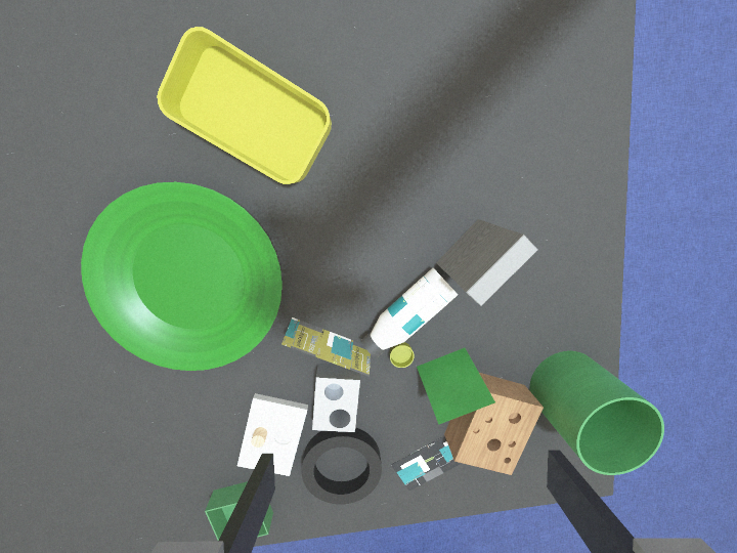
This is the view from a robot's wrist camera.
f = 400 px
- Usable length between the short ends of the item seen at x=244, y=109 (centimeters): 15.1
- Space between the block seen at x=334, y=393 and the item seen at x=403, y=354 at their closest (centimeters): 4.2
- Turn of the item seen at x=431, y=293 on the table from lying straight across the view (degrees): 43
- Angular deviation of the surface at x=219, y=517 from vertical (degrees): 2
